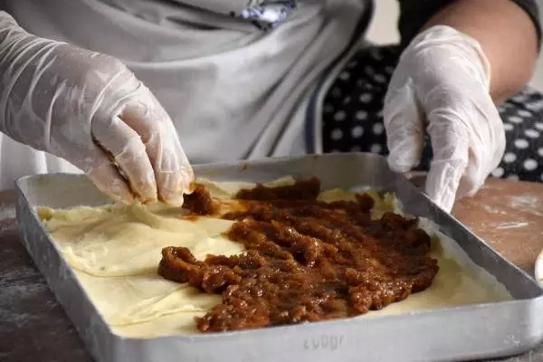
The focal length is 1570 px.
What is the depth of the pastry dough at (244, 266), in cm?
124.0
